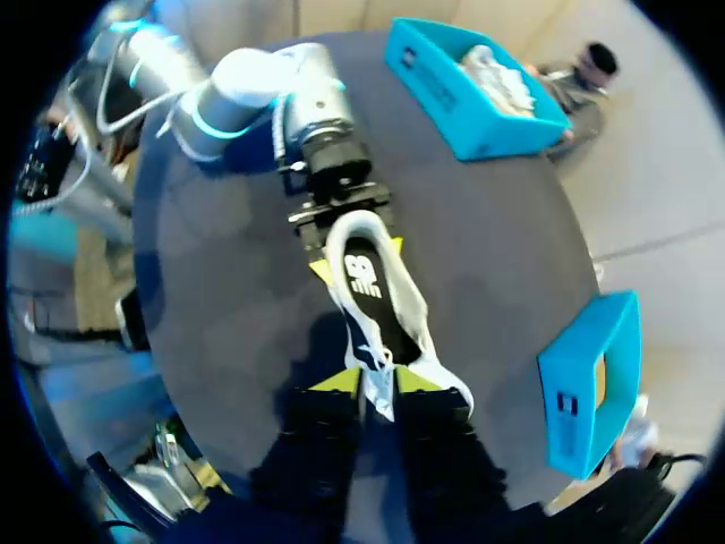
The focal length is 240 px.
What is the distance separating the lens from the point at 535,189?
17.23 inches

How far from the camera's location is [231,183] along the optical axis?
1.033 feet

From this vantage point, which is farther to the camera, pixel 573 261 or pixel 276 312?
pixel 573 261

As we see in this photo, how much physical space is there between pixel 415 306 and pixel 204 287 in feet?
0.995

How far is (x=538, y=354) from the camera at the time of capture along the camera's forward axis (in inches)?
14.99

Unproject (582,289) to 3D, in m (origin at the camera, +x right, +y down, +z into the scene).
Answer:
(0.508, 0.027, 0.434)

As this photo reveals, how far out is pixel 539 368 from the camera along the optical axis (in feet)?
1.234

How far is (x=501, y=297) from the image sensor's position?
0.377 m

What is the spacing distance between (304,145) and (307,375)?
303 millimetres

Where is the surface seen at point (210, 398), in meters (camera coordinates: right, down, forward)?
(-0.260, 0.184, 0.265)

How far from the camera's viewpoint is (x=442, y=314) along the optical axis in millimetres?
352

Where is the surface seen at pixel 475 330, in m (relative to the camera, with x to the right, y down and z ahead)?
(0.156, 0.084, 0.360)

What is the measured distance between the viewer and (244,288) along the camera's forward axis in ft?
0.989

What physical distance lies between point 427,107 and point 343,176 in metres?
0.317

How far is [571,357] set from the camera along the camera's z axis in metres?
0.301

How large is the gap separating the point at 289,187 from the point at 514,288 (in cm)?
42.1

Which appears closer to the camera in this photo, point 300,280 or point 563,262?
point 300,280

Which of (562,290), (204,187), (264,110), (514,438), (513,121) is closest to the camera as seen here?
(264,110)

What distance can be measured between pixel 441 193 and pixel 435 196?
1.4cm

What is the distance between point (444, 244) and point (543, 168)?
1.329 ft

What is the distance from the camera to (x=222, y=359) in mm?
280

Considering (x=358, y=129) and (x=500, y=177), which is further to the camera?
(x=500, y=177)

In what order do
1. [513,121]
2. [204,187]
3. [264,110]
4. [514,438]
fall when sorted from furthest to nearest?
[514,438], [204,187], [513,121], [264,110]
